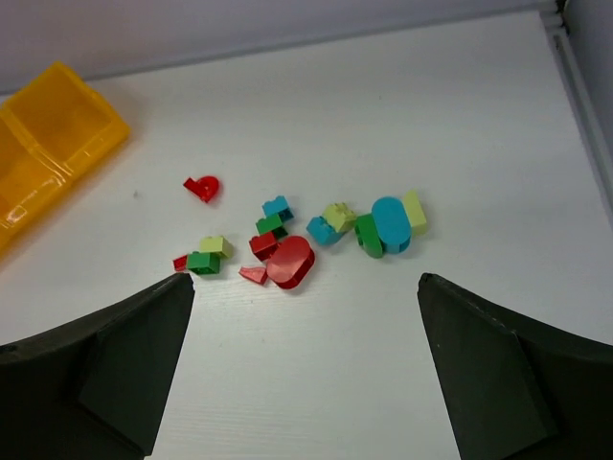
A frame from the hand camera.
Input: Putting the yellow-green brick at (x=212, y=244) and the studded yellow-green block at (x=412, y=203) in a lunchbox without changing their sideways order in the image, on which side does the studded yellow-green block at (x=412, y=203) end up: right or left?
Output: right
Input: If the arm carries something sideways from the yellow-green brick at (x=212, y=244) to the studded yellow-green block at (x=412, y=203), which direction does it move across the picture, right or left?
Output: right
